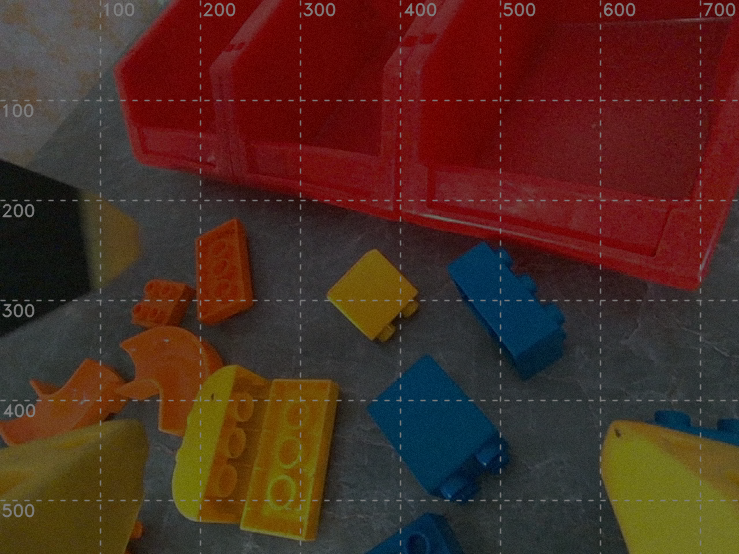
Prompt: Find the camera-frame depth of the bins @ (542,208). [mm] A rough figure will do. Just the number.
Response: 174

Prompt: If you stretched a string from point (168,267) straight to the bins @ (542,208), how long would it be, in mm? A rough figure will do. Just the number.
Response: 249

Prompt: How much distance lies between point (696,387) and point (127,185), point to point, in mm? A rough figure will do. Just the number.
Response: 416

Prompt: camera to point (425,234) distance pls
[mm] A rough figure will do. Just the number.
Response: 239

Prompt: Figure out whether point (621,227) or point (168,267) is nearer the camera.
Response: point (621,227)

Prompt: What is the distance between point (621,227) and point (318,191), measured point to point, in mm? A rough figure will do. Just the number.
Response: 144

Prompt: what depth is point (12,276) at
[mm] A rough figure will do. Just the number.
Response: 140

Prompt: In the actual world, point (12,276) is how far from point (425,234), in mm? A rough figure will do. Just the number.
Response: 173

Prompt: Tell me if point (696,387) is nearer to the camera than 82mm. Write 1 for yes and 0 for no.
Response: 0

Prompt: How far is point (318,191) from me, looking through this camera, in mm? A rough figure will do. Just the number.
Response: 238

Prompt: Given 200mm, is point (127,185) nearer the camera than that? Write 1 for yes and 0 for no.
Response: 0

